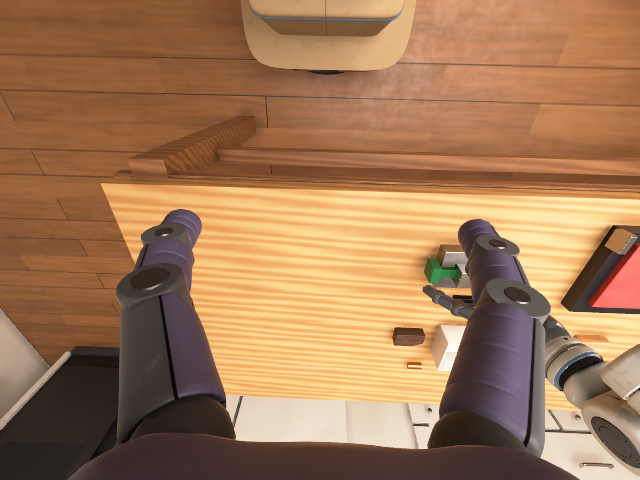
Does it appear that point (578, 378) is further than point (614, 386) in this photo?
Yes

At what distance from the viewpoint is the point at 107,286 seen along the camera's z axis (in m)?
1.63

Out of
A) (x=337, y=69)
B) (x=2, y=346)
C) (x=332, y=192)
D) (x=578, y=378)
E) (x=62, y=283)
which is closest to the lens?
(x=578, y=378)

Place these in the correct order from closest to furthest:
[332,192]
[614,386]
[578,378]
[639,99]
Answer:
[614,386] < [578,378] < [332,192] < [639,99]

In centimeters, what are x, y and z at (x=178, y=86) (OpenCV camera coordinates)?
(-56.7, -61.5, 105.4)

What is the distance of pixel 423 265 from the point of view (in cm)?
55.3

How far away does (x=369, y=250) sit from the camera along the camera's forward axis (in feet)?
1.76

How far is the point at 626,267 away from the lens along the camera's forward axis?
1.602 ft

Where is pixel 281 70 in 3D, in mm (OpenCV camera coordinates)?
(-149, -654, 1015)

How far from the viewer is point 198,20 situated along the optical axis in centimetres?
94.5

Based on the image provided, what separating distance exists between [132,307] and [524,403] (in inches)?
3.90

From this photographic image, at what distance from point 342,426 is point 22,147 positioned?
222.0 centimetres

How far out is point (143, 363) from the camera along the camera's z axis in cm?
5.9

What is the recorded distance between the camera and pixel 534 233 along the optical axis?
50.6 cm

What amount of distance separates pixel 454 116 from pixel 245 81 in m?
0.85

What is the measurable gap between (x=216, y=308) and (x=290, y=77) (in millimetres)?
900

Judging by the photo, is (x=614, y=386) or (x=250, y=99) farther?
(x=250, y=99)

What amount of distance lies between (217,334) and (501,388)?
73.5 centimetres

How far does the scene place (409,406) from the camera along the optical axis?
1742 millimetres

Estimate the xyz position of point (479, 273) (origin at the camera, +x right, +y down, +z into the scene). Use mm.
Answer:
(60, 13, 99)

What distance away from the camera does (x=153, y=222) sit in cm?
52.0

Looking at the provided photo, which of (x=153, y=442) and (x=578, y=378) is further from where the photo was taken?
(x=578, y=378)

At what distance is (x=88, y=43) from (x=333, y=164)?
108.2 centimetres
